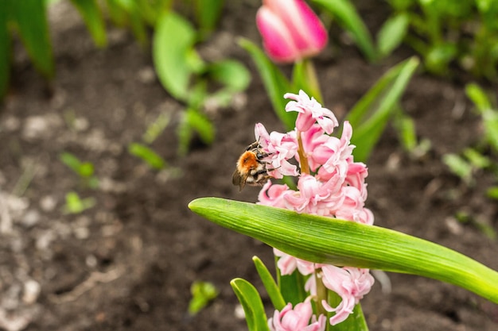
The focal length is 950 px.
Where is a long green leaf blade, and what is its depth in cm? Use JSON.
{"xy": [271, 82], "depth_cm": 49.7}
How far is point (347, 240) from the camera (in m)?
0.317
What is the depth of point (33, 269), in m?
0.522
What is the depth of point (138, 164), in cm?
59.6
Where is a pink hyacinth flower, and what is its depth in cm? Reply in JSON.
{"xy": [338, 154], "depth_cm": 31.3}
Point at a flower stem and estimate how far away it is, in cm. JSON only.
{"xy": [320, 294], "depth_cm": 34.0}
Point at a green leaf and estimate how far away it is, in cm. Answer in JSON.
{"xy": [379, 107], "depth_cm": 48.9}
